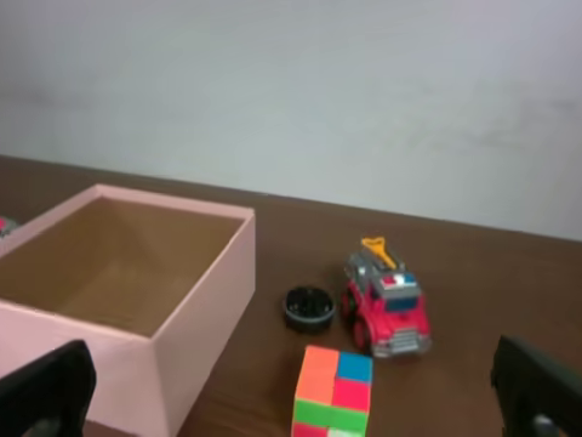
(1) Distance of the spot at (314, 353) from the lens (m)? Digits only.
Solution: 0.301
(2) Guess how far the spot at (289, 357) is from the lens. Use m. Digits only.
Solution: 0.361
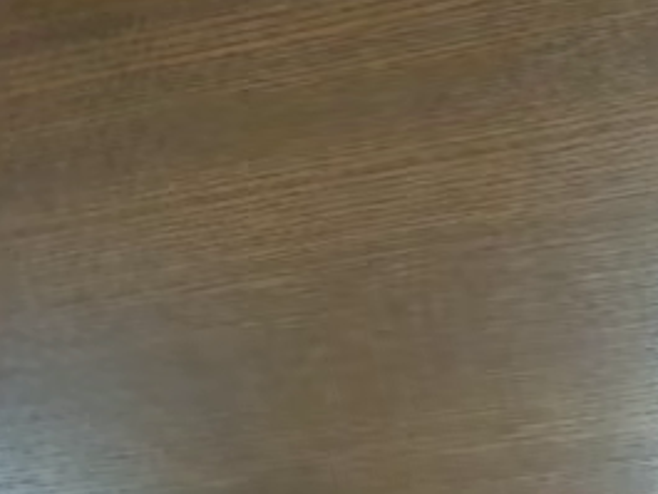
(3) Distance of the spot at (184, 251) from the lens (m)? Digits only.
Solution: 0.290
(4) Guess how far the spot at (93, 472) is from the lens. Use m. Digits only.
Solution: 0.322
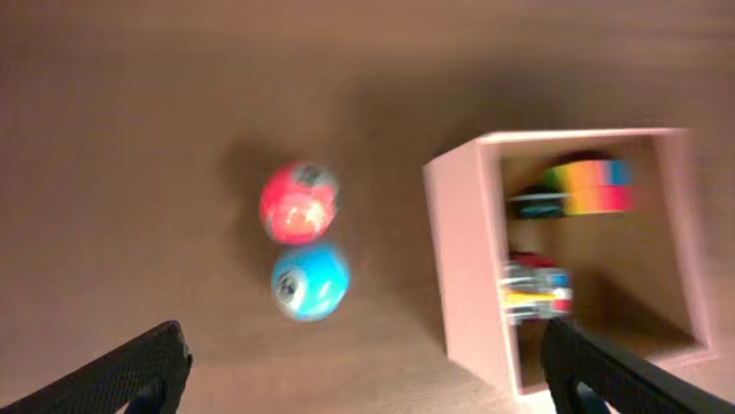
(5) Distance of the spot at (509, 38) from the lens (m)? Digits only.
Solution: 0.404
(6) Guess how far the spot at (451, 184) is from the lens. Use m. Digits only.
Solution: 0.319
